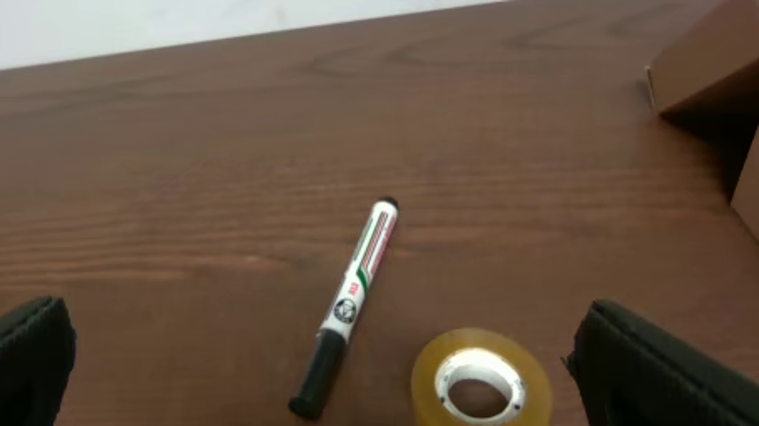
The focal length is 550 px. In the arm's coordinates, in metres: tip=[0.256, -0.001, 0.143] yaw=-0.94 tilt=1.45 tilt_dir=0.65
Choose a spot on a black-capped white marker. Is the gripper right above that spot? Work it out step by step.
Black-capped white marker: at (335, 331)
Going straight down, the gripper lands: below the image
Offset right in the image ≈ -0.011 m
Offset up in the image ≈ 0.104 m
Image right, in the arm's axes = (cos(yaw), sin(yaw)) = (cos(-0.94), sin(-0.94)) = (0.590, -0.808)
Image up, in the arm's axes = (-sin(yaw), cos(yaw)) = (0.808, 0.590)
Move = offset right * image right + offset up * image up = -0.011 * (0.590, -0.808) + 0.104 * (0.808, 0.590) = (0.078, 0.070) m
Goal = tip + move = (0.256, -0.001) + (0.078, 0.070) = (0.334, 0.069) m
Distance to move = sqrt(0.078^2 + 0.070^2) = 0.105 m
Lined up (within 0.02 m)? 0.105 >= 0.02, so no
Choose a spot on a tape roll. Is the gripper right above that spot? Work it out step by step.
Tape roll: at (475, 355)
Going straight down, the gripper lands: below the image
Offset right in the image ≈ 0.050 m
Offset up in the image ≈ 0.082 m
Image right, in the arm's axes = (cos(yaw), sin(yaw)) = (cos(-0.94), sin(-0.94)) = (0.590, -0.808)
Image up, in the arm's axes = (-sin(yaw), cos(yaw)) = (0.808, 0.590)
Move = offset right * image right + offset up * image up = 0.050 * (0.590, -0.808) + 0.082 * (0.808, 0.590) = (0.096, 0.008) m
Goal = tip + move = (0.256, -0.001) + (0.096, 0.008) = (0.352, 0.007) m
Distance to move = sqrt(0.096^2 + 0.008^2) = 0.096 m
Lined up (within 0.02 m)? 0.096 >= 0.02, so no
